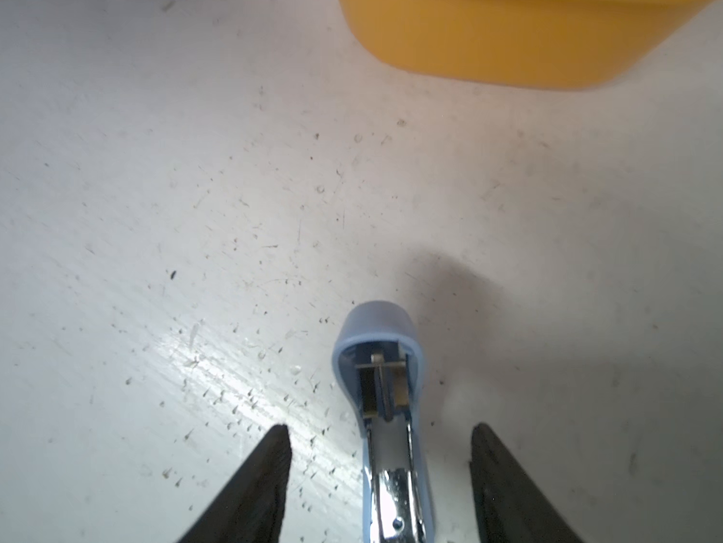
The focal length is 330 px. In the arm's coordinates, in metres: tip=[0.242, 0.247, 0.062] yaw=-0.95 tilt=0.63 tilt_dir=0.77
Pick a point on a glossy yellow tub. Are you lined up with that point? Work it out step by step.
Glossy yellow tub: pixel (560, 29)
Going straight down, the gripper lands at: (384, 414)
Gap right in the picture ≈ 0.061 m
Gap up in the picture ≈ 0.119 m
Picture right, in the arm's axes = (cos(yaw), sin(yaw)) = (cos(-0.95), sin(-0.95)) = (0.582, -0.813)
Picture up, in the arm's axes = (-sin(yaw), cos(yaw)) = (0.813, 0.582)
Move = gap right × picture right + gap up × picture up = 0.061 × (0.582, -0.813) + 0.119 × (0.813, 0.582) = (0.132, 0.020) m
Goal = tip + move = (0.242, 0.247) + (0.132, 0.020) = (0.374, 0.267) m
Length of the move = √(0.132² + 0.020²) = 0.134 m
Lined up (within 0.02 m)? 0.134 ≥ 0.02, so no
